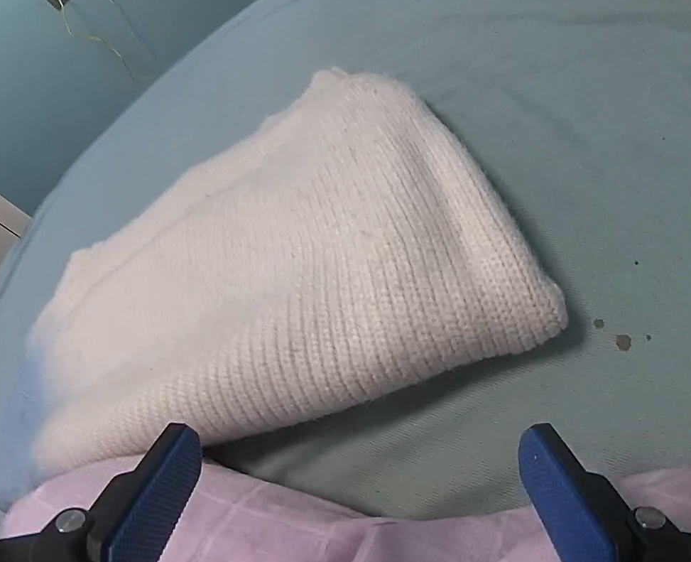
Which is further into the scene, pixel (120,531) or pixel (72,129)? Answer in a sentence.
Pixel (72,129), it's more distant.
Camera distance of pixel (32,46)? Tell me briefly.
Roughly 1.26 m from the viewpoint.
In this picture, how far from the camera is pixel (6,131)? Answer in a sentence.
I'd estimate 1.44 m.
